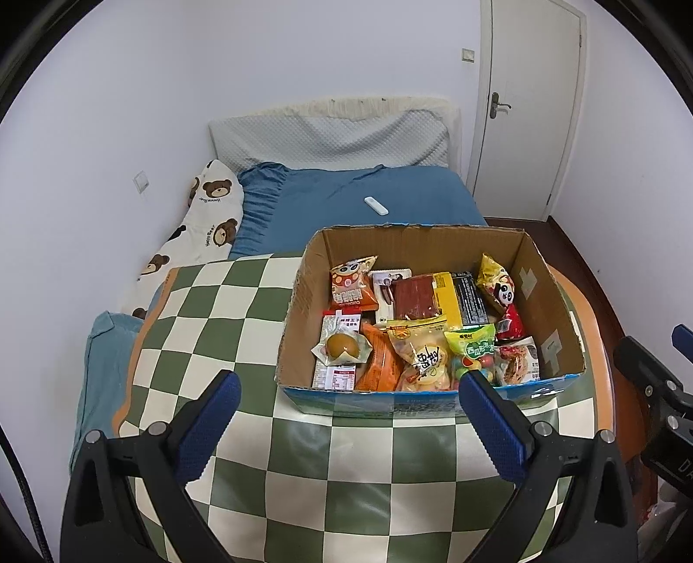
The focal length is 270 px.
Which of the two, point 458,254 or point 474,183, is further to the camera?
point 474,183

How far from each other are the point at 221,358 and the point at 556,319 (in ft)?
1.558

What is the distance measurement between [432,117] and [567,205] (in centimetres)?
132.9

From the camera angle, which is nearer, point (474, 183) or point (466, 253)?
point (466, 253)

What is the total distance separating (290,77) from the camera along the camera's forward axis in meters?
1.173

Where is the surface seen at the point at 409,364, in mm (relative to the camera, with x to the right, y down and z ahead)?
(74, 97, 296)

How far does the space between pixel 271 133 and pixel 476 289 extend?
5.001ft

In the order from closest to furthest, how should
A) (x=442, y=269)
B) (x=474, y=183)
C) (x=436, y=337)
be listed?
(x=436, y=337), (x=442, y=269), (x=474, y=183)

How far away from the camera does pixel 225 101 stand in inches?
48.79

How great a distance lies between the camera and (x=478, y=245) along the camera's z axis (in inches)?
14.70

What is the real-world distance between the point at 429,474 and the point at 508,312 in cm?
24.1

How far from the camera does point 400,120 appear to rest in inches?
51.75

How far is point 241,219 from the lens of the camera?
121.1 centimetres

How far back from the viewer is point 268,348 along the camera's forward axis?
0.367 metres

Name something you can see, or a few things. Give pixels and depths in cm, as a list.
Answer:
- yellow-and-black carton [459,298]: 35.1 cm
- small white remote [375,206]: 122.8 cm
- glossy green-and-cream checked cloth [225,320]: 40.4 cm
- open brown corrugated cardboard box [427,320]: 32.0 cm
- white teddy-bear print pillow [199,228]: 110.0 cm
- flat dark red packet [413,296]: 35.7 cm

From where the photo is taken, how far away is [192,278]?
47.7cm

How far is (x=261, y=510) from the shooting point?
0.735 feet

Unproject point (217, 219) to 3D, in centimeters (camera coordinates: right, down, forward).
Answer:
(-61.1, -29.7, 113.9)
